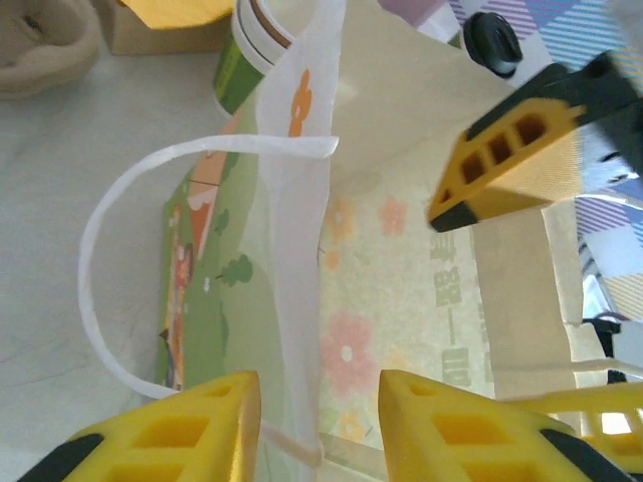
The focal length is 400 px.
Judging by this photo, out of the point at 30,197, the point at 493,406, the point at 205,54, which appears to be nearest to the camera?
the point at 493,406

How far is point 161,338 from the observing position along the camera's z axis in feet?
1.025

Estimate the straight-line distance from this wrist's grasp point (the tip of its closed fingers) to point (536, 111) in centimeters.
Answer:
11.1

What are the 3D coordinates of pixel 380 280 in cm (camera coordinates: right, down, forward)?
(4.5, 2.7, 27.5)

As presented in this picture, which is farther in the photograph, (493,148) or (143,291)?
(143,291)

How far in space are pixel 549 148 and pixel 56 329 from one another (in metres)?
0.320

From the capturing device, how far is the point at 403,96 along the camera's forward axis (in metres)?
0.212

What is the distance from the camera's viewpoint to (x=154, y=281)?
1.060ft

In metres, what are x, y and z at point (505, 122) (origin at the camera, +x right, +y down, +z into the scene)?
(0.066, -0.042, 0.136)

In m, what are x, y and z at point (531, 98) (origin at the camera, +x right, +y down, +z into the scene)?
(0.072, -0.048, 0.130)

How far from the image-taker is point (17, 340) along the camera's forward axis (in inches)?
10.63

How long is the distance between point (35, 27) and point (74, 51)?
0.057 m

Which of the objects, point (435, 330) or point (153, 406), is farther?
point (435, 330)

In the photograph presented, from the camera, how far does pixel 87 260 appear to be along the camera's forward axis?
0.296 metres

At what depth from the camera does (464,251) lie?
227 millimetres

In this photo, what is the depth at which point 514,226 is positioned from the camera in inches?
7.84

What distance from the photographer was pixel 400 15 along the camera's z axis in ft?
1.689

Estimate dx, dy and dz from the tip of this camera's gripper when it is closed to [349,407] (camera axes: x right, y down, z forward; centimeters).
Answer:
(2.3, 8.3, 18.9)

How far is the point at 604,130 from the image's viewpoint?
0.120 m

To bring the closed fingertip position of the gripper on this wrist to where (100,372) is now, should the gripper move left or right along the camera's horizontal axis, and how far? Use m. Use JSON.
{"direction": "left", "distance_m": 0.160}

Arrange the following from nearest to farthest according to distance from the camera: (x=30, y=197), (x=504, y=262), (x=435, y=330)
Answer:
1. (x=504, y=262)
2. (x=435, y=330)
3. (x=30, y=197)

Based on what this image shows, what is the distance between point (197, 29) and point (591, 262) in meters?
0.731

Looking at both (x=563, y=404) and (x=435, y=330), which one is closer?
(x=563, y=404)

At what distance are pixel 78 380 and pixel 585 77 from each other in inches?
13.29

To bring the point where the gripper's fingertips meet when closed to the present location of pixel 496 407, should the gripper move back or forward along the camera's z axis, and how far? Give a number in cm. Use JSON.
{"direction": "back", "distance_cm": 2.2}

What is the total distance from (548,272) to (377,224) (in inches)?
4.71

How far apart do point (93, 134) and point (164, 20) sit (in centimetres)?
10.8
